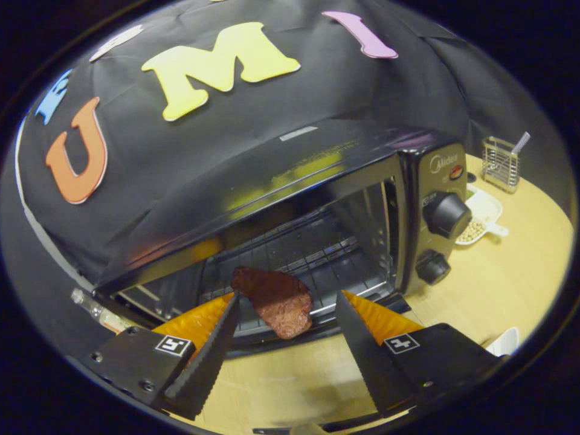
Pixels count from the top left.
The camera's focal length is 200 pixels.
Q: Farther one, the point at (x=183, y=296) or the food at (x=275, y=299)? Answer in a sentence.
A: My answer is the point at (x=183, y=296).
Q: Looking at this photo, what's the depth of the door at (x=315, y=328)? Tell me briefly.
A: 17.0cm, roughly.
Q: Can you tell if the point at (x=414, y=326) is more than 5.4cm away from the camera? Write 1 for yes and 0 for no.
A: 1
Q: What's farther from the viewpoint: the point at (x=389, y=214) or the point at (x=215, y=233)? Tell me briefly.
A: the point at (x=389, y=214)
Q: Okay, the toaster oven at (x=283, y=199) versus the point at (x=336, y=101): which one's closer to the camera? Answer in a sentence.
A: The toaster oven at (x=283, y=199) sits closer.
